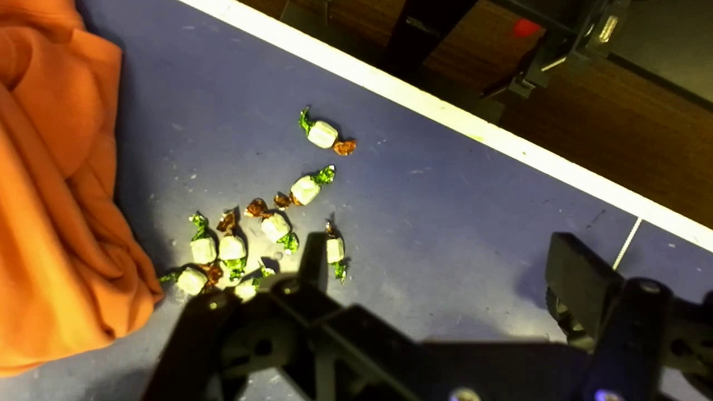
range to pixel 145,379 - 385 mm
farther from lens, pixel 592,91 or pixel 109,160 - pixel 592,91
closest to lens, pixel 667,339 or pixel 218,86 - pixel 667,339
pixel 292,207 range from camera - 376 mm
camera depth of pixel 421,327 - 403 mm
